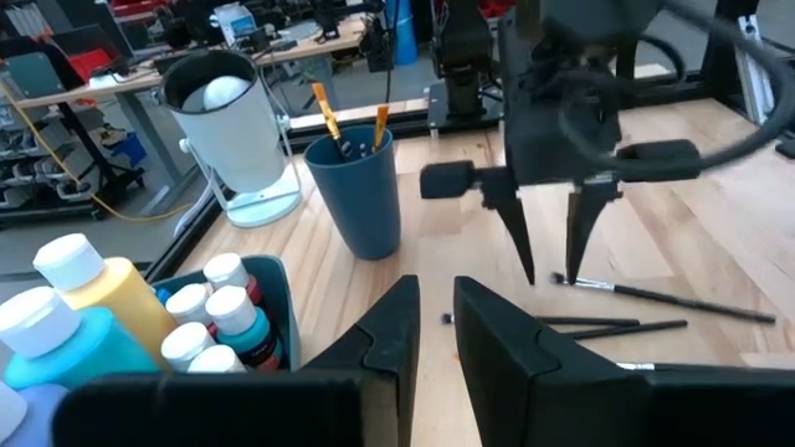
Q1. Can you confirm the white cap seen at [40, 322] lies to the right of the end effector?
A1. no

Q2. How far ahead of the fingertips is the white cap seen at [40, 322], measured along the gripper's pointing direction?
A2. roughly 6.4 cm

